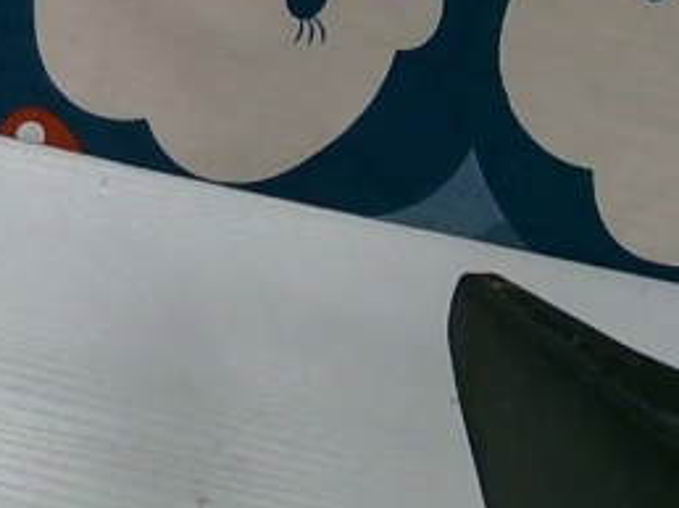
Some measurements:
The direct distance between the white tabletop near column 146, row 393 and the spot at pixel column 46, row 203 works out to 69 mm.
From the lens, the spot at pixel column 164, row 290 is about 330 mm away.
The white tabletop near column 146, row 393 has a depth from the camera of 332 mm.
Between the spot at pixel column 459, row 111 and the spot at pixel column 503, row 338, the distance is 215 mm.
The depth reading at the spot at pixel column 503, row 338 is 131 mm.
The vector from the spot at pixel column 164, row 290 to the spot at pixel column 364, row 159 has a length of 77 mm.
